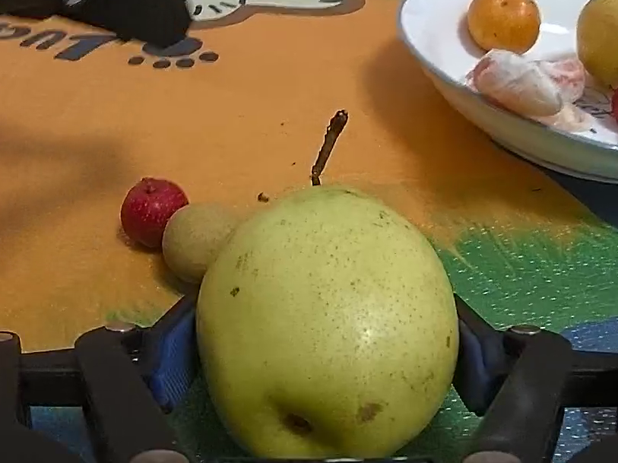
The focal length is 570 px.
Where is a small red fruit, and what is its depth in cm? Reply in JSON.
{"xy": [152, 200], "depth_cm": 19.0}
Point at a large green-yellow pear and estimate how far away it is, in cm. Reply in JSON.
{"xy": [325, 302], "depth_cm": 9.8}
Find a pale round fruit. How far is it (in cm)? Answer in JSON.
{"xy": [194, 234], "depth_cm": 17.4}
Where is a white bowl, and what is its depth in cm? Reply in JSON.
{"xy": [604, 152], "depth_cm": 19.2}
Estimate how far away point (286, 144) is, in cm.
25.3
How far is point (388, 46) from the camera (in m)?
0.342
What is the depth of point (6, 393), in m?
0.067
